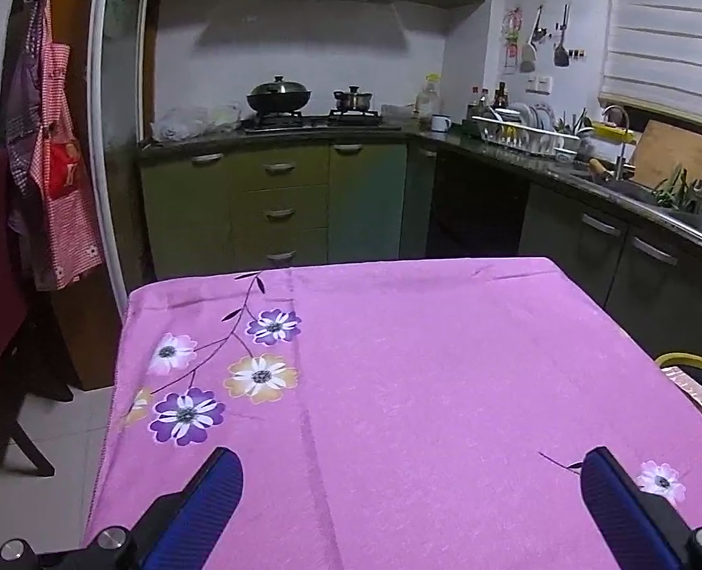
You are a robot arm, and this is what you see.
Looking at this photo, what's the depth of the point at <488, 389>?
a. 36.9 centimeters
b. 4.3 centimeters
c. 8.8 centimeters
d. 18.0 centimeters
a. 36.9 centimeters
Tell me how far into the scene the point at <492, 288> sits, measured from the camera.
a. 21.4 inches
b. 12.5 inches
a. 21.4 inches
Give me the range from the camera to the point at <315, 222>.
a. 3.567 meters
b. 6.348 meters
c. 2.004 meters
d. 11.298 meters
c. 2.004 meters
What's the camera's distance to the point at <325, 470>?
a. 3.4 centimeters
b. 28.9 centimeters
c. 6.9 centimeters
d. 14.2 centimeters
b. 28.9 centimeters
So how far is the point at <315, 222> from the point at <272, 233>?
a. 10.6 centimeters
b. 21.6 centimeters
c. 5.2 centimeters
b. 21.6 centimeters
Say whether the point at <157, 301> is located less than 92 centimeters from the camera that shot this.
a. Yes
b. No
a. Yes
